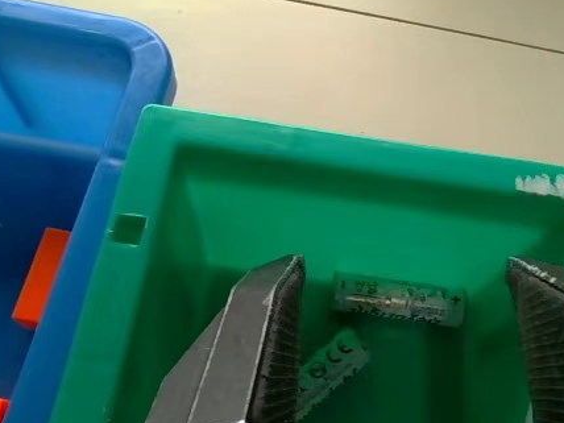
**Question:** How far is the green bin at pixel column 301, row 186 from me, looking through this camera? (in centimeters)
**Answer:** Approximately 13.2 centimeters.

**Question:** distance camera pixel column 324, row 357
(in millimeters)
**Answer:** Approximately 166 millimeters.

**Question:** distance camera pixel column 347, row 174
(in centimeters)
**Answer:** Approximately 12.6 centimeters.

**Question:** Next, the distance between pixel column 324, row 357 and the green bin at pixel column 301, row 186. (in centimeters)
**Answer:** Approximately 6.4 centimeters.

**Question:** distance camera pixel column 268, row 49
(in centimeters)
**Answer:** Approximately 24.8 centimeters.

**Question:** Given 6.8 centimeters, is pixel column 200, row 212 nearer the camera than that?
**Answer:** Nope.

